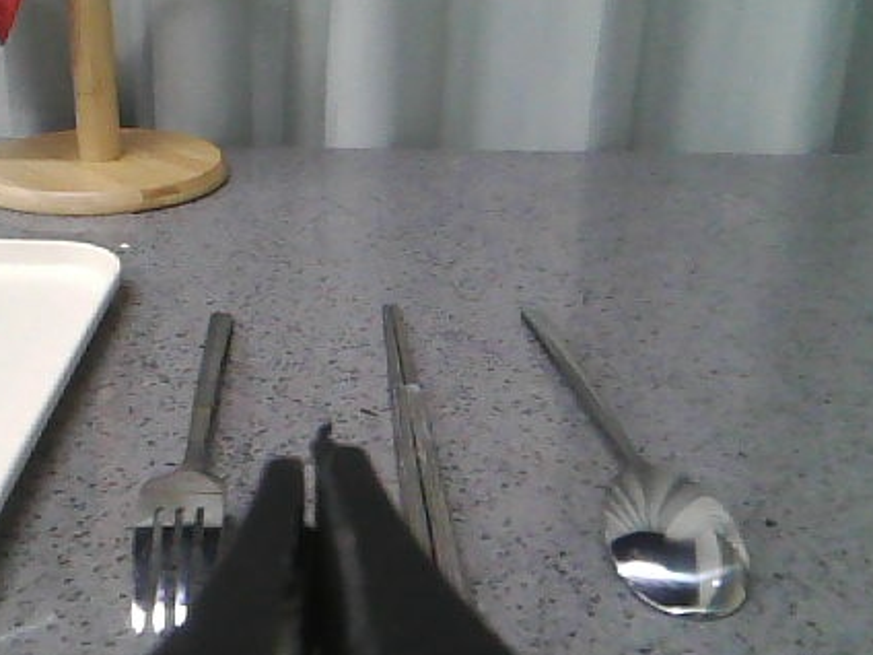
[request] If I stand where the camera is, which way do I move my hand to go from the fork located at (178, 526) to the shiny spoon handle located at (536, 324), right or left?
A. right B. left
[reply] A.
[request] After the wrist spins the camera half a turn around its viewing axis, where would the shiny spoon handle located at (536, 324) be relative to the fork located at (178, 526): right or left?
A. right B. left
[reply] B.
